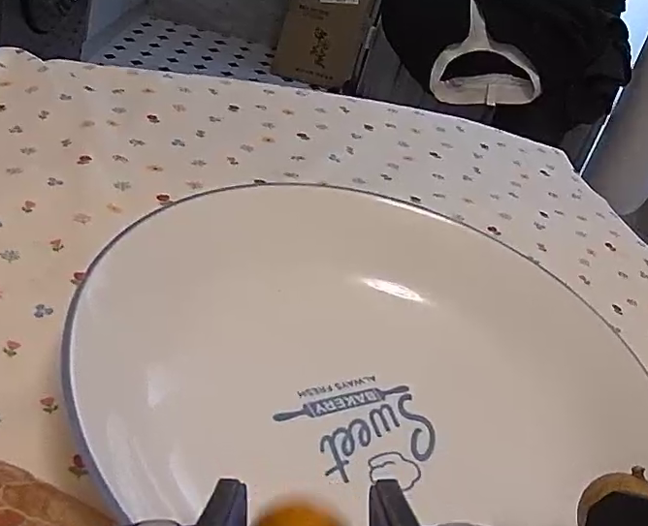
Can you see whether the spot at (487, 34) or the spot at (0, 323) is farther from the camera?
the spot at (487, 34)
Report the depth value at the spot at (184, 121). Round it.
approx. 16 inches
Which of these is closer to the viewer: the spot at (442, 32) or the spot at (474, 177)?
the spot at (474, 177)
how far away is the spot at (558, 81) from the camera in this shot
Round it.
approx. 43 inches
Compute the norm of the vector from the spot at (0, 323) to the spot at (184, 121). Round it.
approx. 8 inches
